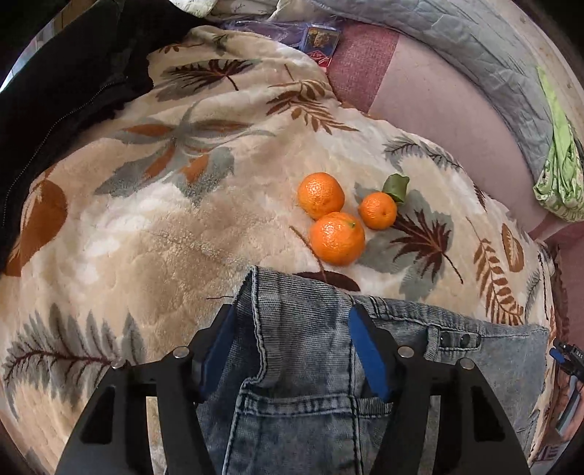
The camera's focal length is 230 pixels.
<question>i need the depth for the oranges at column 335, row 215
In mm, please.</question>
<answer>148</answer>
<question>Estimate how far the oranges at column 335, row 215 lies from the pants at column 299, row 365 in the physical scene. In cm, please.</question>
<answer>9.8</answer>
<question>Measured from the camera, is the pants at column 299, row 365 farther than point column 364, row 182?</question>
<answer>Nope.</answer>
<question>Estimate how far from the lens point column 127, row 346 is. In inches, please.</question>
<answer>3.6</answer>
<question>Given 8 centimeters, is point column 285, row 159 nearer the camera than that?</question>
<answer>Nope.</answer>
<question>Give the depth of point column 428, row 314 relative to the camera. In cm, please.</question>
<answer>15.2</answer>
